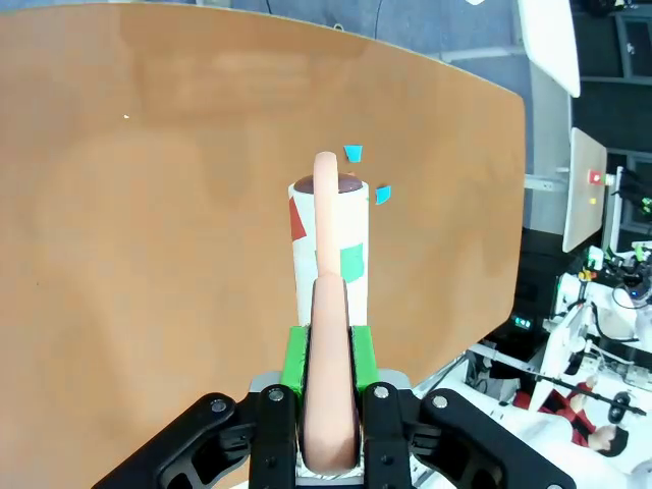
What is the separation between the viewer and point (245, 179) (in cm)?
37.2

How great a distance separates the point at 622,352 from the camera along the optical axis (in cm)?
366.7

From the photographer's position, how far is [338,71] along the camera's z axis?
42.0 centimetres

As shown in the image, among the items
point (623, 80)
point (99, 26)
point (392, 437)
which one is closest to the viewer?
point (392, 437)

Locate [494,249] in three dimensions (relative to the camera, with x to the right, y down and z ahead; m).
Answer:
(0.387, -0.002, 0.785)

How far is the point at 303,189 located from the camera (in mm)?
173

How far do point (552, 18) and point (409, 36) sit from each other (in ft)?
2.789

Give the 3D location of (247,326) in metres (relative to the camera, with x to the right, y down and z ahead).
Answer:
(-0.089, 0.086, 0.405)

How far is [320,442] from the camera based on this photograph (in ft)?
0.320

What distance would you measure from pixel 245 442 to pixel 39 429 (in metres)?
0.337

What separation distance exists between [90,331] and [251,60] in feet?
1.033

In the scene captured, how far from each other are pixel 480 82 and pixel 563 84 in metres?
0.555

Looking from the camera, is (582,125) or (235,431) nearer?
(235,431)

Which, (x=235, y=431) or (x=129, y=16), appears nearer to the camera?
(x=235, y=431)

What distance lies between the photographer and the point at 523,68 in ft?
9.252

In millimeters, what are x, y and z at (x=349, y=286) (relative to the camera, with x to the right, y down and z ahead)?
(12, 19, 187)

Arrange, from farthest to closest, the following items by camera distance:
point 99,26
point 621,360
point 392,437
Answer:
1. point 621,360
2. point 99,26
3. point 392,437

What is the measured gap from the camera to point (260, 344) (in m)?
0.422

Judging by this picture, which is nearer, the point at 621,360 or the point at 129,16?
the point at 129,16

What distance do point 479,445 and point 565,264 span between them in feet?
6.547

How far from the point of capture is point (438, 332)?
2.240 ft

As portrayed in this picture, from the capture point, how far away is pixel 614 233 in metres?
3.506

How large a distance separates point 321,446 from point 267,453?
21 mm
